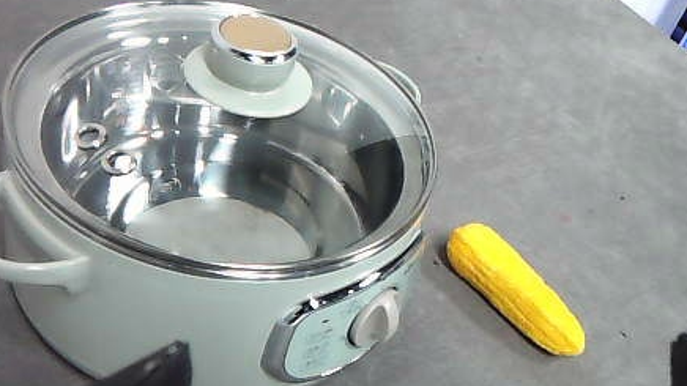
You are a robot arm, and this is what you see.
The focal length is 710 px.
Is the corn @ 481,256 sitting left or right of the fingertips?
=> right
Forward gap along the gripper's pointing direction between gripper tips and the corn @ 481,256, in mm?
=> 399 millimetres
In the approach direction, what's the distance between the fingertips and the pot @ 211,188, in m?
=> 0.388 metres
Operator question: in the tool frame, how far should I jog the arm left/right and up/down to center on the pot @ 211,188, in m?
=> 0.163 metres left and 0.094 metres down
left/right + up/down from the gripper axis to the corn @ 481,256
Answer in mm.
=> 39 millimetres right and 153 millimetres down
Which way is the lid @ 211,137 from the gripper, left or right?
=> left
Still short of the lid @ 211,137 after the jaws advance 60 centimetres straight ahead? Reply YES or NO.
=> NO
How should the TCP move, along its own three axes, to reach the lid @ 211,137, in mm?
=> 155 millimetres left, 52 millimetres down and 376 millimetres forward
